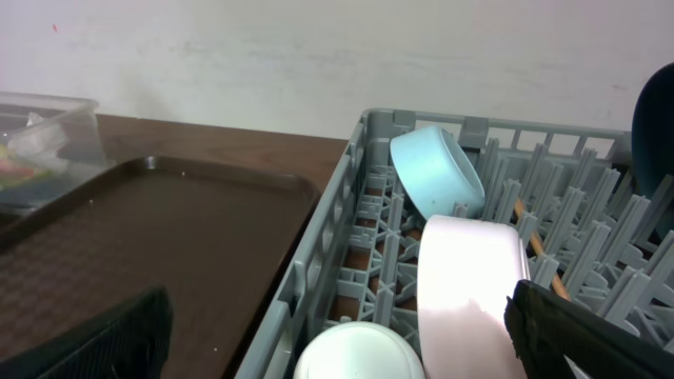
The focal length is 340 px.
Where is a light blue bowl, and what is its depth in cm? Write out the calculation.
Pixel: (434, 167)
Edges: (415, 131), (453, 207)
Size in the image = √((453 - 415)² + (207 - 131)²) = 85 px
Physical size ≈ 8.6 cm
Depth = focal length · physical size / size in the image = 340 · 8.6 / 85 = 34.4 cm
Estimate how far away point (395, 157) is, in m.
0.333
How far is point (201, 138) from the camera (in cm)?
61.7
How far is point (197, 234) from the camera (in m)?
0.384
